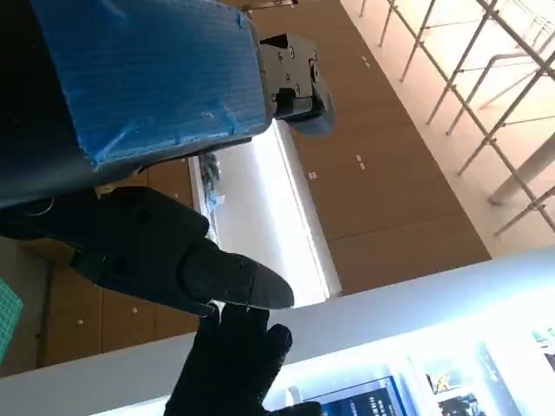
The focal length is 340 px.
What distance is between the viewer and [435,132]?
2.87m

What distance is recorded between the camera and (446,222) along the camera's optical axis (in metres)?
1.83

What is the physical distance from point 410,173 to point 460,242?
0.49 meters

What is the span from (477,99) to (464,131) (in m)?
0.28

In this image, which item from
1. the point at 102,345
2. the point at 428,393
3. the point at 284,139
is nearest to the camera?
the point at 428,393

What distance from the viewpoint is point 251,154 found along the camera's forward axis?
2637 mm

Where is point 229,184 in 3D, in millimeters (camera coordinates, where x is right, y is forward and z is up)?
(-345, 2503, 191)

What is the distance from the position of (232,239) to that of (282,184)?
548mm

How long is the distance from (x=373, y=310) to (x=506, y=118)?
237.0 cm

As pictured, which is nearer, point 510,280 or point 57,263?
point 510,280

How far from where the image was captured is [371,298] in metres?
1.09

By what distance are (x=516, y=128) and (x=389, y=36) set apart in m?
1.56

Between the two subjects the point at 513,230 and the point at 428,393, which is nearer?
the point at 428,393

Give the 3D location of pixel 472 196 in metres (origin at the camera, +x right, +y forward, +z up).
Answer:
(1.473, 2.540, 0.105)

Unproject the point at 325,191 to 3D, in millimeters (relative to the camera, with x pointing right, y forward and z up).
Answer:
(288, 1992, 112)

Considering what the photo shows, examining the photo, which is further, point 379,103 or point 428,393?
point 379,103

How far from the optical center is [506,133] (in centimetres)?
264.1

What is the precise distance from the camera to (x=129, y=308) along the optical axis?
5.652 feet

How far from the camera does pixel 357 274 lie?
170.9 centimetres

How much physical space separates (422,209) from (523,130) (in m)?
1.47

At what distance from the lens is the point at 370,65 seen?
8.367 feet

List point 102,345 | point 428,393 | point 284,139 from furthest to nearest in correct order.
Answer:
point 284,139 → point 102,345 → point 428,393

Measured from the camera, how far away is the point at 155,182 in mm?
2110
